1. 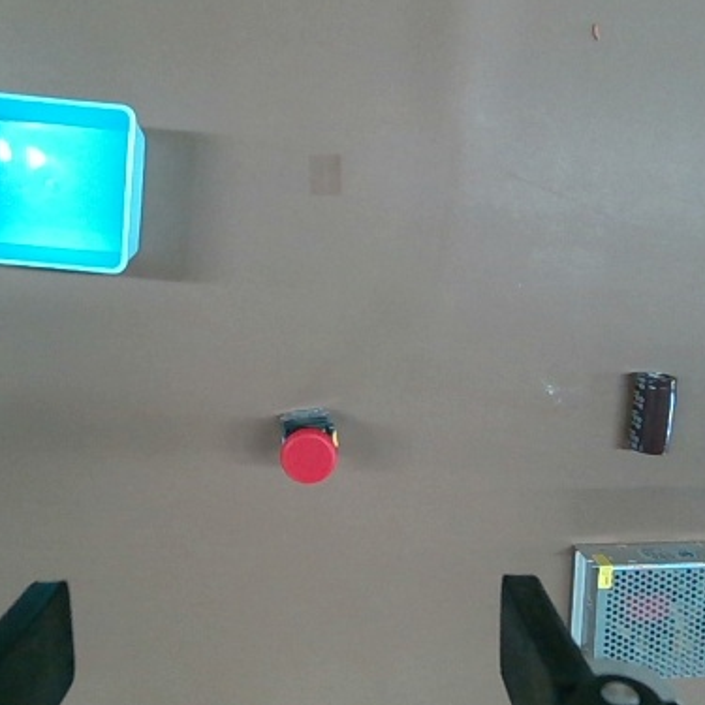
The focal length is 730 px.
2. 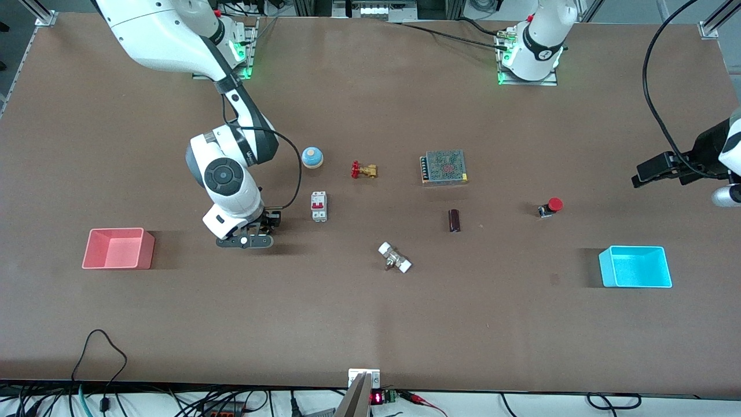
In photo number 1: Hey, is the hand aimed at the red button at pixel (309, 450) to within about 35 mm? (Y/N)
N

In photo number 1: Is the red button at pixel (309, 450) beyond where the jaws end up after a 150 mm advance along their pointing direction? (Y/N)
Y

